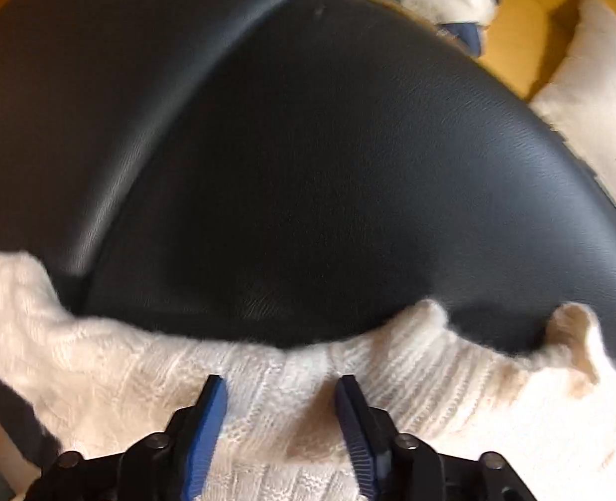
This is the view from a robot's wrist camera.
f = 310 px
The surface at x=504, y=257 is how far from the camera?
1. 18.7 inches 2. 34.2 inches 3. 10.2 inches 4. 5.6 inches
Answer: 4
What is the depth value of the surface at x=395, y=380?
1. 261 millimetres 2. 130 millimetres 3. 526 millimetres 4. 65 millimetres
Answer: 2
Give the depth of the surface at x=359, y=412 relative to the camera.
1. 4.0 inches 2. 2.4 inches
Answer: 1
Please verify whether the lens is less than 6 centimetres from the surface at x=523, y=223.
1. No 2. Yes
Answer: 1
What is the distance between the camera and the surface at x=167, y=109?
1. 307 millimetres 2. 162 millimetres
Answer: 2
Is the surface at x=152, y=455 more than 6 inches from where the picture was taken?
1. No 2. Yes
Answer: 1
